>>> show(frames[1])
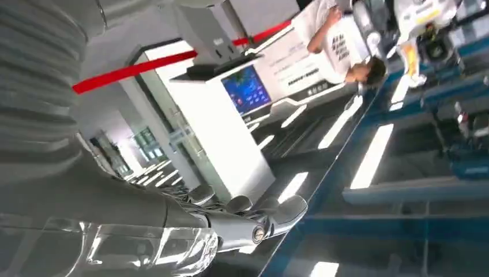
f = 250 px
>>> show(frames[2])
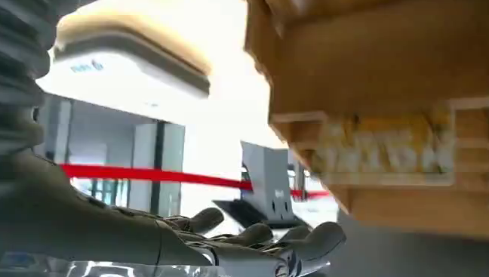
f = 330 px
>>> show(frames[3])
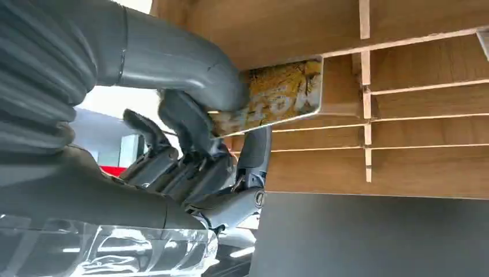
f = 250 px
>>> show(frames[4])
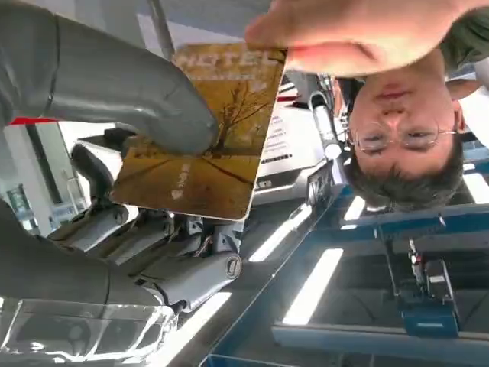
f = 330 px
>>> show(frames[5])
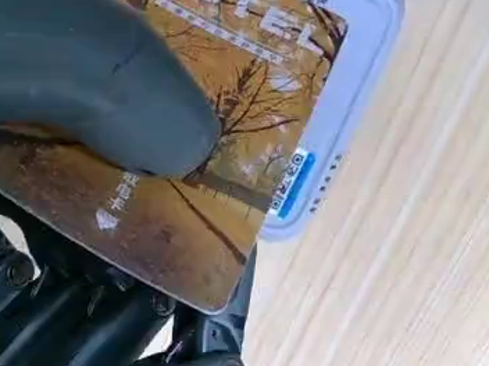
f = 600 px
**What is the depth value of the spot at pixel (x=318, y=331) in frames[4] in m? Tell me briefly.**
Roughly 2.42 m from the viewpoint.

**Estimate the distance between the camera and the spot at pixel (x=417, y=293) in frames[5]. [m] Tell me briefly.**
About 0.24 m.

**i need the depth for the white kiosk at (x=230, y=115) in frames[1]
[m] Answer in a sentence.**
Its depth is about 3.55 m.

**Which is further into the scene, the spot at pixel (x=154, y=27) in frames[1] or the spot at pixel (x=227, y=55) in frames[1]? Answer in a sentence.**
My answer is the spot at pixel (x=154, y=27) in frames[1].

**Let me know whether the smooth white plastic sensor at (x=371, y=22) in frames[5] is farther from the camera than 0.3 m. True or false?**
False.

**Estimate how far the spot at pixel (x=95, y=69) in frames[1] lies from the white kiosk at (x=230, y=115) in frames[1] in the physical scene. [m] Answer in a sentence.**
They're about 1.74 m apart.

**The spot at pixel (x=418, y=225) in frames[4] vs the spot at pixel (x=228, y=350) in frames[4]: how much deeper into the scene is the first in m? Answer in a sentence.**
It's 1.29 m farther away.

